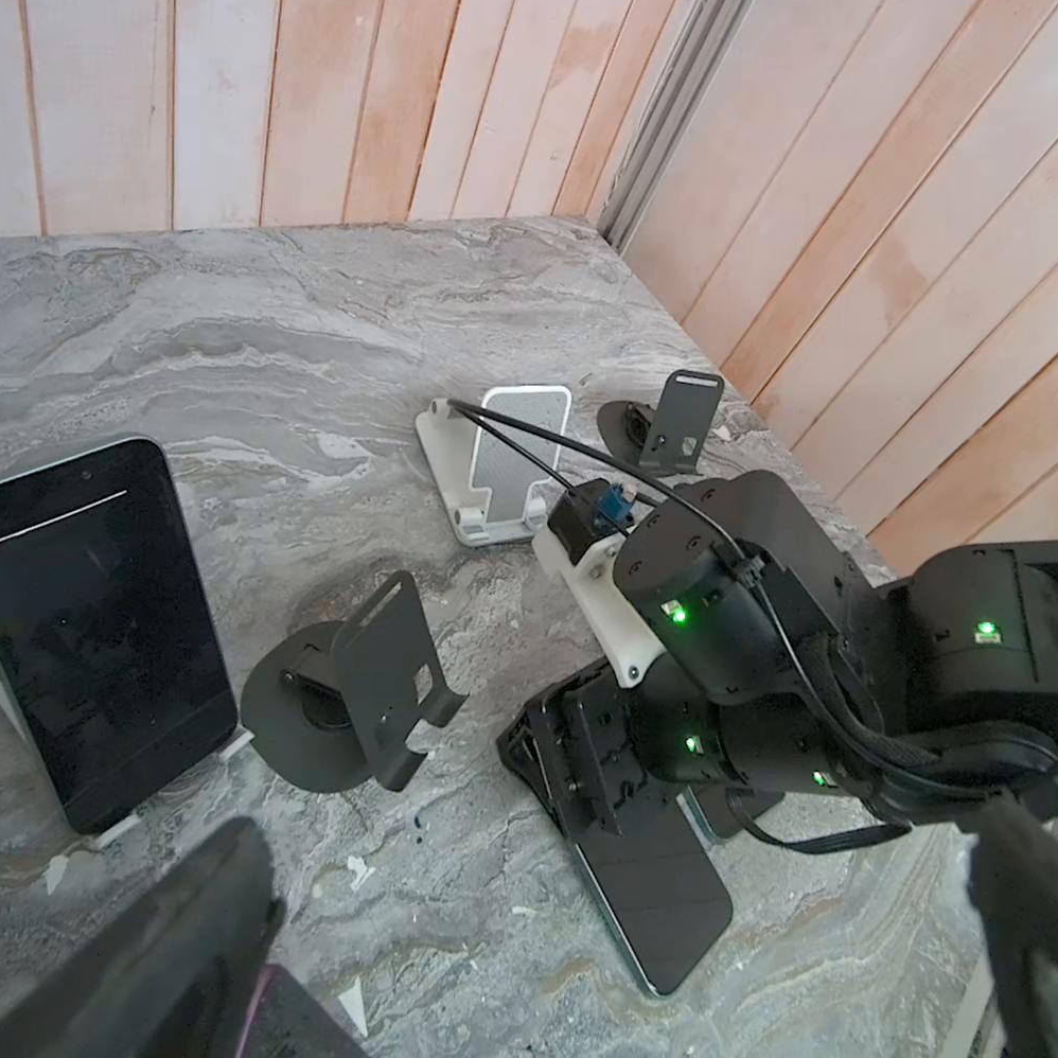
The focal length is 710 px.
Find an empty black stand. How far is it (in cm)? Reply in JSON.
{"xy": [360, 688], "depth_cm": 32.1}
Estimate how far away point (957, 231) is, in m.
0.649
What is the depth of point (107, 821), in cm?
29.4
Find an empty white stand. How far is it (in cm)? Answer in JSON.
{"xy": [504, 468], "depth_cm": 46.7}
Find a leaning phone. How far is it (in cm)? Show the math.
Position in the image: (95, 624)
Edges: (32, 470), (145, 799)
Size in pixels = √((145 − 32)² + (799 − 470)²) = 348 px
Real size ≈ 14.3 cm
Depth = focal length × real size / size in pixels = 710 × 14.3 / 348 = 29.2 cm
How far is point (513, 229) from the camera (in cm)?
75.5
